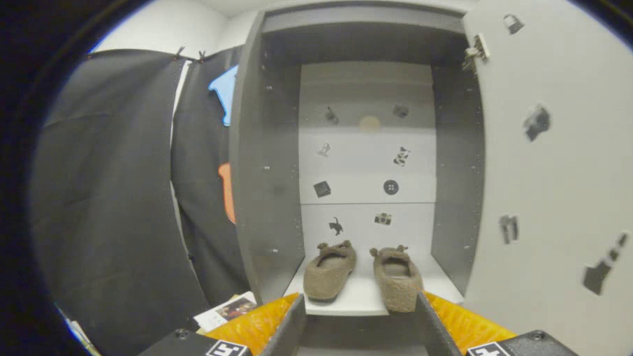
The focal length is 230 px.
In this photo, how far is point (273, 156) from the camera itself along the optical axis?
43.3 cm

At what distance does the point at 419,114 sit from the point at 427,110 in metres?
0.025

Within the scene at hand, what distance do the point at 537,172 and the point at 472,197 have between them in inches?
6.98

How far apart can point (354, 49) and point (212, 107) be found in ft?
2.428

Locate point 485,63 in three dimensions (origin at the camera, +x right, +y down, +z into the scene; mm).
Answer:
(224, -210, 223)

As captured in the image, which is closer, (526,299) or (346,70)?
(526,299)

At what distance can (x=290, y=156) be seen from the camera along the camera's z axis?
52.3 centimetres

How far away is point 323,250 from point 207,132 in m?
0.818

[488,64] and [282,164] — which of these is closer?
[488,64]

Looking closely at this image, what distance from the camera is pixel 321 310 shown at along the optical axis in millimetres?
323

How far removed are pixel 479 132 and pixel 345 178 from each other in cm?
34.5

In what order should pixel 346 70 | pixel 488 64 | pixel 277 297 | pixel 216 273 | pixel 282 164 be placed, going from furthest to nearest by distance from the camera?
1. pixel 216 273
2. pixel 346 70
3. pixel 282 164
4. pixel 277 297
5. pixel 488 64

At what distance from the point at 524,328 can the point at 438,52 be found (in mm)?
614

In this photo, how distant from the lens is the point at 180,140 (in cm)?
95.6

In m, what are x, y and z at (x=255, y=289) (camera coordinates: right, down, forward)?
(-0.107, 0.198, 0.320)

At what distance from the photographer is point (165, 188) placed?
0.901m

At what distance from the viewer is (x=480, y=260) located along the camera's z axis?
9.85 inches

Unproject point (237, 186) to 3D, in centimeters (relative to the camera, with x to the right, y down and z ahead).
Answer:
(-11.5, 1.1, 31.9)

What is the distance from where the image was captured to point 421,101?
53.0 cm

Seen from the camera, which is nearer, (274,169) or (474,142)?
(474,142)

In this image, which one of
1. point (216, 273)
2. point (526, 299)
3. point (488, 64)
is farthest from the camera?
point (216, 273)

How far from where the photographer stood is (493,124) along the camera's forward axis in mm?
234

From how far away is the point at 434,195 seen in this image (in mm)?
522
